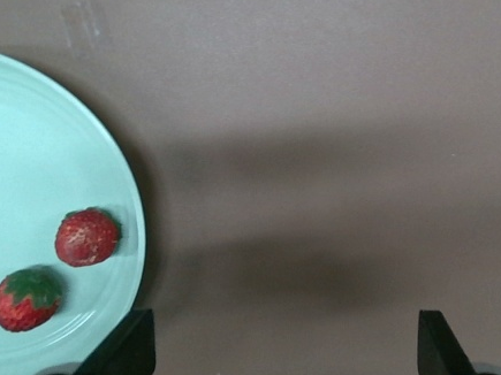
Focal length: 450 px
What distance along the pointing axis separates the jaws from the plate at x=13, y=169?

3.3 inches in the pointing direction.

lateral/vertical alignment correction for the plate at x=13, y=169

Move 6.2 inches left and 1.8 inches up.

